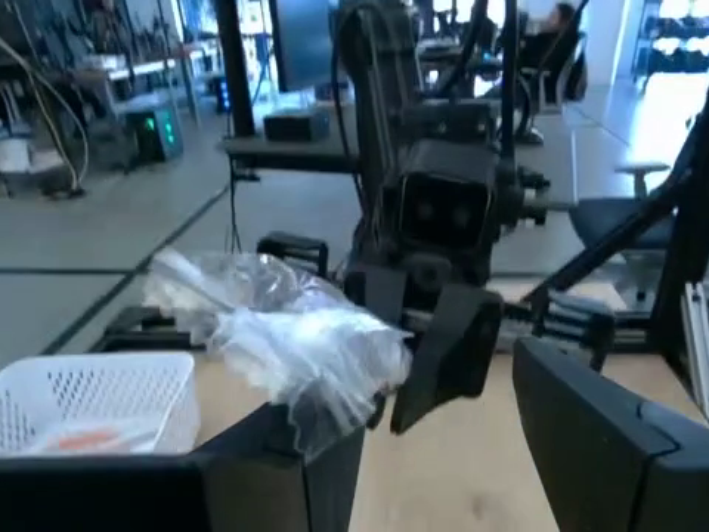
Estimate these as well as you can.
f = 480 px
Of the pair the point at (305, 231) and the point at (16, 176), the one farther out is the point at (16, 176).
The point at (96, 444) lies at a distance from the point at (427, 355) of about 0.43 m.
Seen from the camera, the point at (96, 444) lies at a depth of 0.49 m.
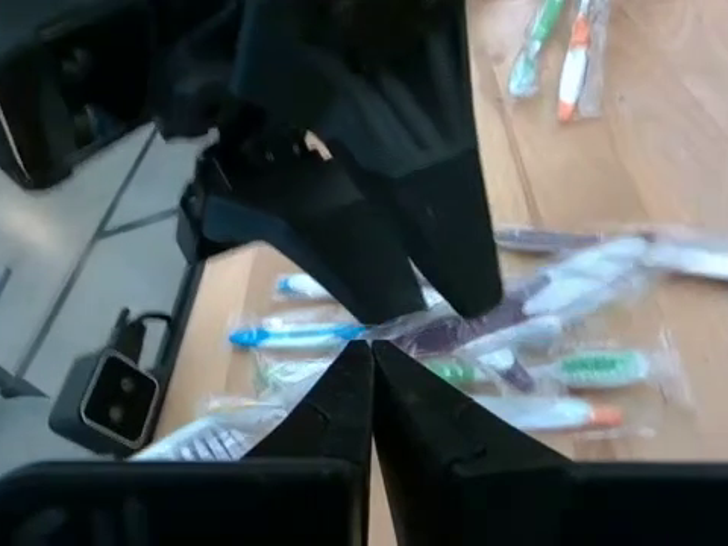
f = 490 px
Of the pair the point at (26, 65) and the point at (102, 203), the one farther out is the point at (102, 203).
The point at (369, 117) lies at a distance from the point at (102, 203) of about 2.75 m.
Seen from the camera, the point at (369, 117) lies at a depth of 0.11 m.
